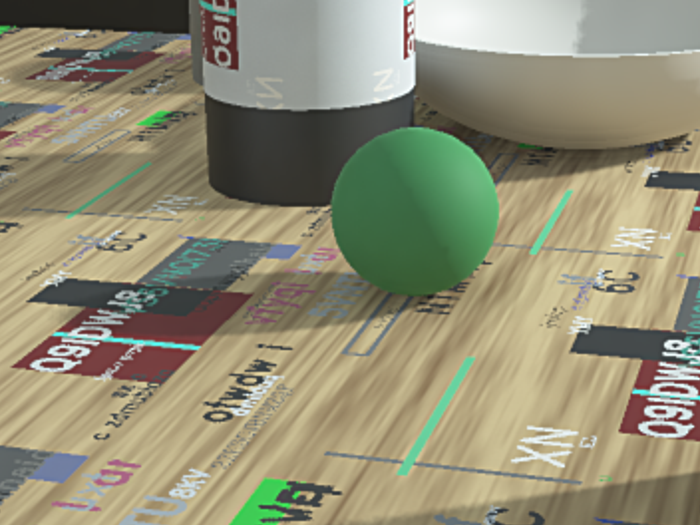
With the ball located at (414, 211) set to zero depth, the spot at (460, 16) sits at 30.9 centimeters.
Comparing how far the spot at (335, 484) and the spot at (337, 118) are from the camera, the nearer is the spot at (335, 484).
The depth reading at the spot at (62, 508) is 41.5 centimeters.
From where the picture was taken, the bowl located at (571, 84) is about 67.4 centimeters away.
